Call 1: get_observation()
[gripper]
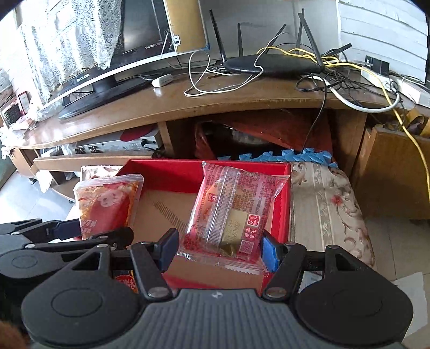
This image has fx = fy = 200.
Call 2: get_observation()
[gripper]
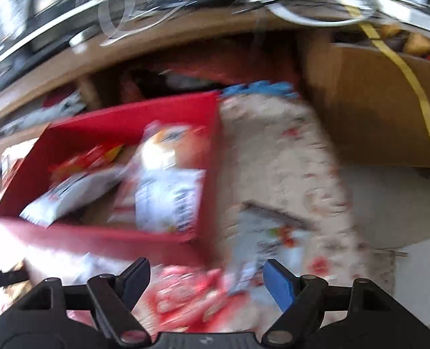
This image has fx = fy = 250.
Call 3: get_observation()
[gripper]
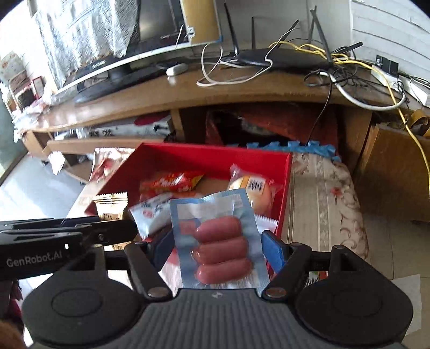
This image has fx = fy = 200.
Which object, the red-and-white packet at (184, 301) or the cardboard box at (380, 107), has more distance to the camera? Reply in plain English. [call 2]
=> The cardboard box lies farther out.
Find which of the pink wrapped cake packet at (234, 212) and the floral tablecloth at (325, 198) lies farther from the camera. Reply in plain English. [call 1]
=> The floral tablecloth is deeper.
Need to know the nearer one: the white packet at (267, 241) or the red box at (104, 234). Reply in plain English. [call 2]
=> The nearer one is the red box.
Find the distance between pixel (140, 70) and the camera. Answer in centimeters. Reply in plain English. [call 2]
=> It's 42.8 cm away.
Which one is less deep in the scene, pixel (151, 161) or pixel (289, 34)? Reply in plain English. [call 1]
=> That would be pixel (151, 161).
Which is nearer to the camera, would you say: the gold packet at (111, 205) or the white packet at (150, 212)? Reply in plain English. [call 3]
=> Pretty sure it's the gold packet.
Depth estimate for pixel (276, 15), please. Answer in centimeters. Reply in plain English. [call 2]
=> It's 29.5 cm away.
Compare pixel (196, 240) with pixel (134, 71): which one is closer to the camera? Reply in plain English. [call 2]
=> Going with pixel (196, 240).
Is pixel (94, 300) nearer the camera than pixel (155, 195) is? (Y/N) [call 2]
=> Y.
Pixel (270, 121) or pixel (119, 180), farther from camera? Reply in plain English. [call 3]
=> Farther: pixel (270, 121)
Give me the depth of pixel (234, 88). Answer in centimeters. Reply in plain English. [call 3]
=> Roughly 34.0 cm.
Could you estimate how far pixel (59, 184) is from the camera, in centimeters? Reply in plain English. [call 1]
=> Roughly 73.5 cm.
